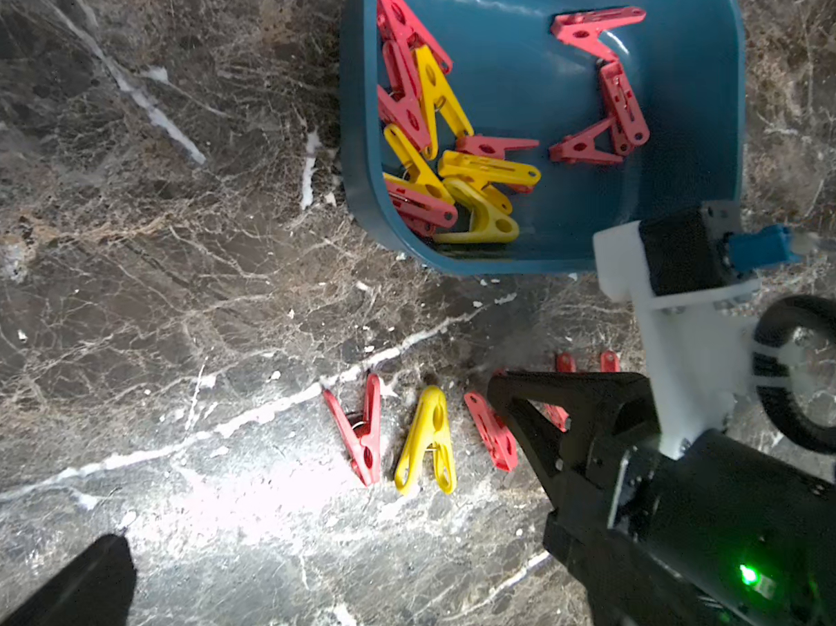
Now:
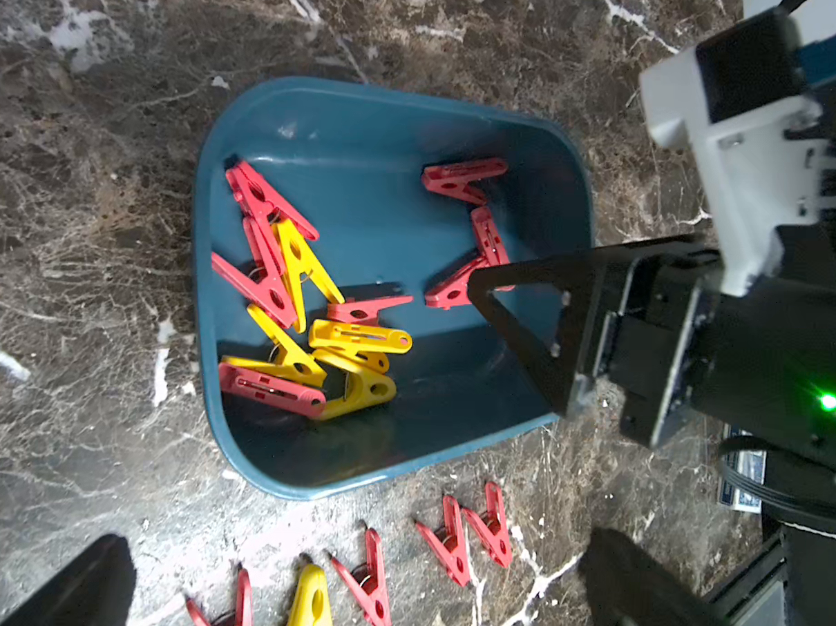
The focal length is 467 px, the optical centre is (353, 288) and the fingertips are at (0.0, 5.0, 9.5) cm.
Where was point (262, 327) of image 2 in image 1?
[395, 150]
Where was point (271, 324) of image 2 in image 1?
[406, 144]
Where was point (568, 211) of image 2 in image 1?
[709, 75]
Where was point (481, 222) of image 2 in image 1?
[611, 77]
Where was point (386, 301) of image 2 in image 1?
[514, 141]
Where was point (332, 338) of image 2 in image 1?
[462, 166]
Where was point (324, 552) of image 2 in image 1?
[443, 380]
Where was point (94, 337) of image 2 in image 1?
[255, 136]
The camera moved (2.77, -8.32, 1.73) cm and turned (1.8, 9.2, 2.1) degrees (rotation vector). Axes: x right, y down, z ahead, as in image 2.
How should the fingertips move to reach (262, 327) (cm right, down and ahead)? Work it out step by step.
Same point in image 1: (395, 150)
Lens distortion: small
With the camera's turn undone = (395, 150) rotated by (-1.8, -9.2, -2.1) degrees = (315, 166)
Shift in y = 166 − 327 = -161 px
Pixels from centre = 166 − 288 = -122 px
Depth = (focal length × move down − pixels from centre × move ahead) / shift = (467 × (-8.32) − (-122) × 1.73) / (-161) = (-3885.44 − (-211.06)) / (-161) = -3674.38 / (-161) = 22.8 cm
Right of the camera = (x − centre x) × depth / focal length = (262 − 353) × 22.8 / 467 = -4.4 cm
Down from the camera = (y − centre y) × depth / focal length = (327 − 288) × 22.8 / 467 = 1.9 cm
Offset = (right, down, depth) − fingertips = (-4.4, 1.9, 22.8) − (0.0, 5.0, 9.5) = (-4.4, -3.1, 13.3) cm
If I closed now, would that point be between the fingertips? no
